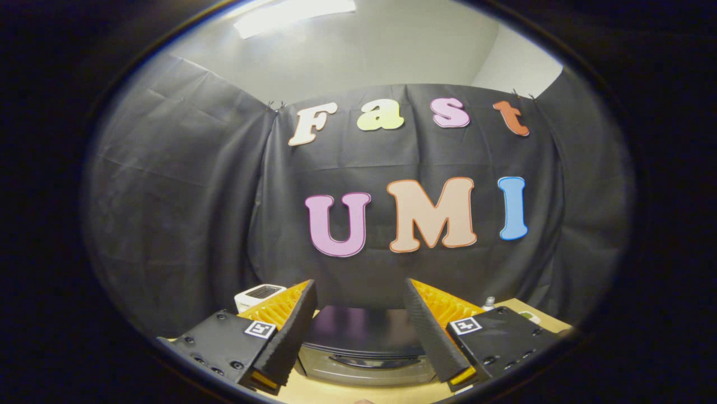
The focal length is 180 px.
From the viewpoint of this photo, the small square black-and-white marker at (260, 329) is 6.0 cm away.
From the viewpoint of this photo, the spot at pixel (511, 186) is 60.6 cm away.
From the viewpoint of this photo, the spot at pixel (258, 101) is 87.2 cm away.
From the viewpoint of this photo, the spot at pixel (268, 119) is 95.2 cm away.
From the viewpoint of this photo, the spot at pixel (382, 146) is 77.2 cm away.
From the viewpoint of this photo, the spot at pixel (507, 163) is 62.2 cm away.
